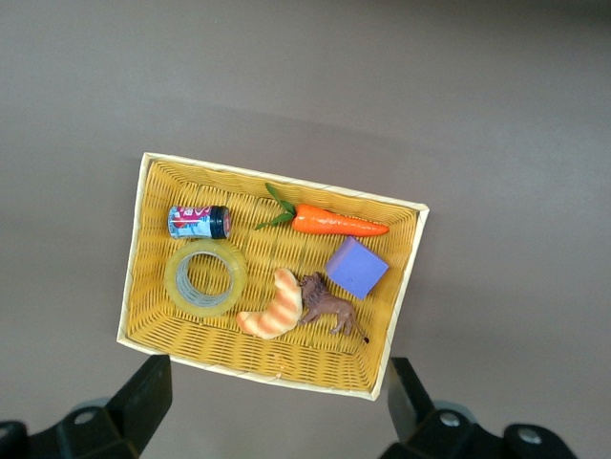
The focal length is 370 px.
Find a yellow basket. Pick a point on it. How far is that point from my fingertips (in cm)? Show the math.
Where the fingertips would meet: pixel (283, 365), depth ~ 16.4 cm
Yellow basket: pixel (312, 359), depth ~ 56.8 cm
Ahead = object depth - fingertip depth = 56.8 - 16.4 = 40.4 cm
Right of the fingertips ~ 1.8 cm
Down from the fingertips ~ 13.7 cm
Distance = sqrt(ahead**2 + right**2 + down**2) = sqrt(40.4**2 + 1.8**2 + 13.7**2) = 42.7 cm
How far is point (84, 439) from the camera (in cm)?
9.6
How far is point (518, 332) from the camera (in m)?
0.583
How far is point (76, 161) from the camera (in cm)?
55.7
